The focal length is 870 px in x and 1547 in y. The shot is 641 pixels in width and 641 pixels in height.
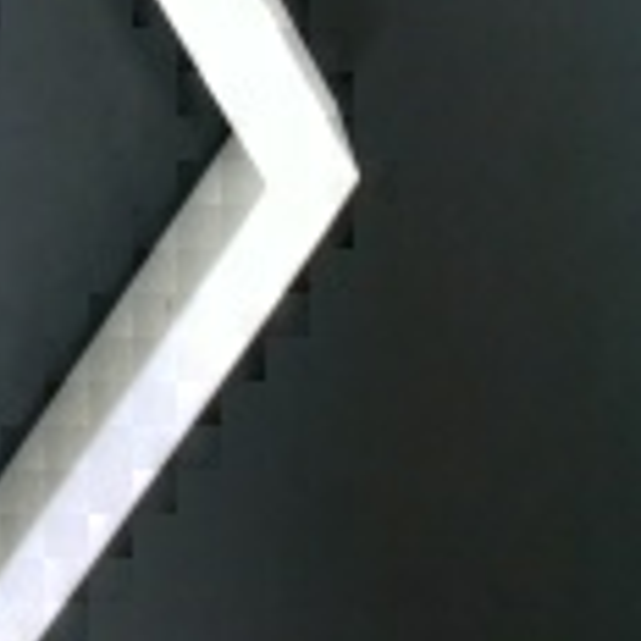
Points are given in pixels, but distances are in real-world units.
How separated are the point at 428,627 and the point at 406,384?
0.07m

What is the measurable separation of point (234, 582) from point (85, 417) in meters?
0.09

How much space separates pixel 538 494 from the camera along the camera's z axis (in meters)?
0.37

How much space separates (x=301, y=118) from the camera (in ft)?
0.83

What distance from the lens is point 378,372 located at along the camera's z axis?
329 mm

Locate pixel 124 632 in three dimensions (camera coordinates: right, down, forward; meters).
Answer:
(-0.076, 0.068, 0.337)

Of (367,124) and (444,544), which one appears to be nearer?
(367,124)

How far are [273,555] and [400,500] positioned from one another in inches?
2.02

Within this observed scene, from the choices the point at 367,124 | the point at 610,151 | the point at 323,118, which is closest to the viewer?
the point at 323,118

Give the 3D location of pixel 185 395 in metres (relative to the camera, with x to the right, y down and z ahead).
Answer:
(-0.042, 0.013, 0.272)

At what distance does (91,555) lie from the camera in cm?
28.3

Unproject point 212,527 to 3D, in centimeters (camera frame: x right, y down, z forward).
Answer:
(-4.1, 4.4, 33.3)

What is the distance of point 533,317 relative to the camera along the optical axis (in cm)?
33.7

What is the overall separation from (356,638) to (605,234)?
133mm

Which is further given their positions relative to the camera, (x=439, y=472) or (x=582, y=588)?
(x=582, y=588)

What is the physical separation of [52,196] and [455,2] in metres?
0.14

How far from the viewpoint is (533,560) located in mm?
380

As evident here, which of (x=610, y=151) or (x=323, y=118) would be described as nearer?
(x=323, y=118)

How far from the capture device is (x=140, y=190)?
278mm

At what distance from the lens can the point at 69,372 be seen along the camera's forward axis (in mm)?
294

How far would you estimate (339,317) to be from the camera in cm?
31.6

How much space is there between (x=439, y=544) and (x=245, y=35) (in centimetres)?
17.1

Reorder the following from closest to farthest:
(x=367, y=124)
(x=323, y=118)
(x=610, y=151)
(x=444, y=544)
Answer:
(x=323, y=118) < (x=367, y=124) < (x=610, y=151) < (x=444, y=544)
